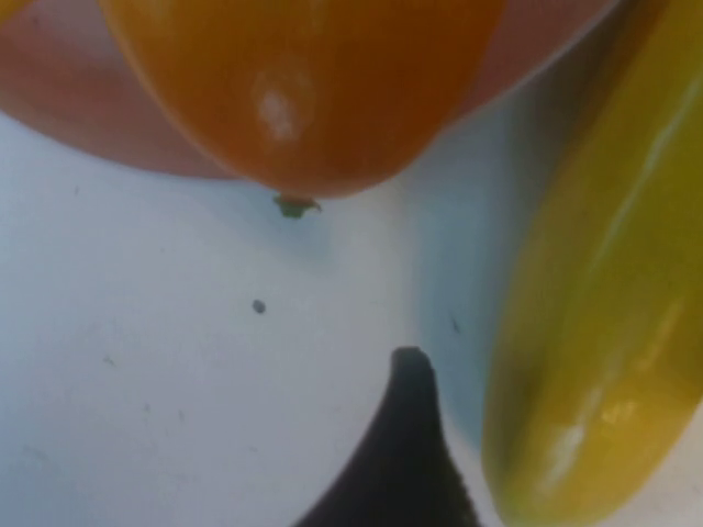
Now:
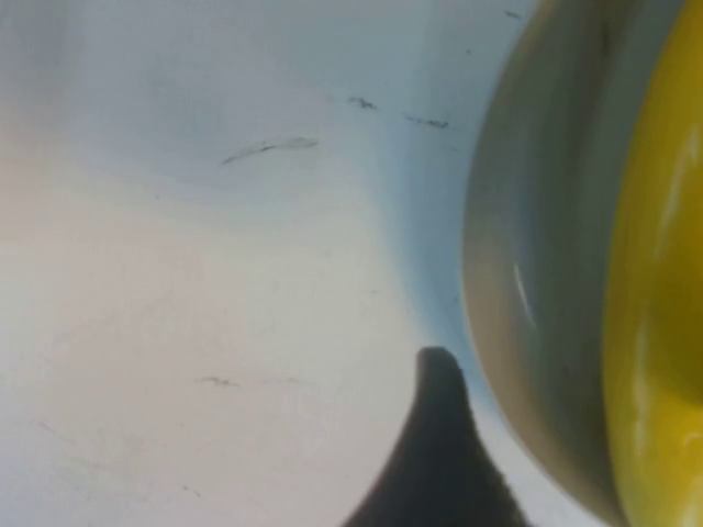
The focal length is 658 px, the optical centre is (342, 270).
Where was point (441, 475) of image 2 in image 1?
on the gripper
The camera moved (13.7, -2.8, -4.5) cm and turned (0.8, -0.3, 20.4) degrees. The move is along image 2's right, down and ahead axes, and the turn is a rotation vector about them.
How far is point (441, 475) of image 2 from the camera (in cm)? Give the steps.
Same point in image 1: it moves with the camera, so can't triangulate
Estimated depth ≈ 7.4 cm
